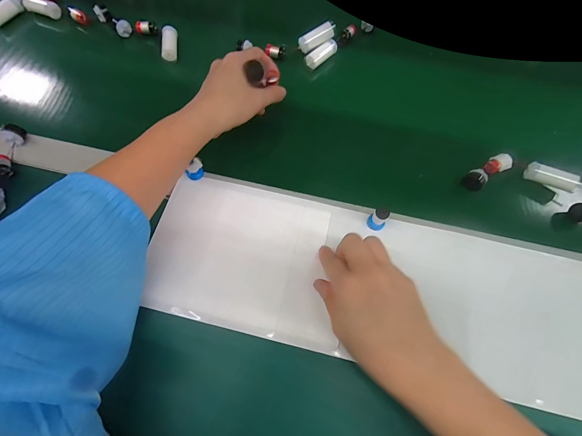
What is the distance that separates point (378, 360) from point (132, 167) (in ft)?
0.80

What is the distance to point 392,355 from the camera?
0.653 feet

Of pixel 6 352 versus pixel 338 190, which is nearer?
pixel 6 352

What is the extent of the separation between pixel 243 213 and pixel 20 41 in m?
0.50

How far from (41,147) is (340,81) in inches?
18.26

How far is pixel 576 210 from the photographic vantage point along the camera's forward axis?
12.90 inches

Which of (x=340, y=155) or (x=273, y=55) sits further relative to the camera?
(x=340, y=155)

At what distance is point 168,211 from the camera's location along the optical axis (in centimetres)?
31.9

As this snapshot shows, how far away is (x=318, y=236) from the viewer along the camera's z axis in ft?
1.01

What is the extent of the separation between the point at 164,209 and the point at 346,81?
401mm

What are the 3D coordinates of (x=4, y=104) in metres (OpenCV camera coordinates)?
(-0.496, -0.196, 0.498)

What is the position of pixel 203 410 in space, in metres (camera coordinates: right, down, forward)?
(-0.091, 0.200, 0.299)

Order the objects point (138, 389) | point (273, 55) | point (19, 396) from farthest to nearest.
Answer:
point (273, 55), point (138, 389), point (19, 396)

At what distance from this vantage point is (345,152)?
1.850 feet

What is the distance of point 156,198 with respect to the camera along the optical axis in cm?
27.1

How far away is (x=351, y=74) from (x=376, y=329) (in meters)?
0.47

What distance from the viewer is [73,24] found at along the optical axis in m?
0.46

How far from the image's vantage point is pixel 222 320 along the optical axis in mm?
276

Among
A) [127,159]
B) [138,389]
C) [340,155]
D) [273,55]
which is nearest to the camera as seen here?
[127,159]

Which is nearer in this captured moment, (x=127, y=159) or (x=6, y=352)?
(x=6, y=352)

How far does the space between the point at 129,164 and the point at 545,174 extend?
0.44 meters

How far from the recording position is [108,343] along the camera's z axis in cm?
22.9

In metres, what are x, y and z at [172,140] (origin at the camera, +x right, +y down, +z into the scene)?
(-0.105, -0.069, 0.256)
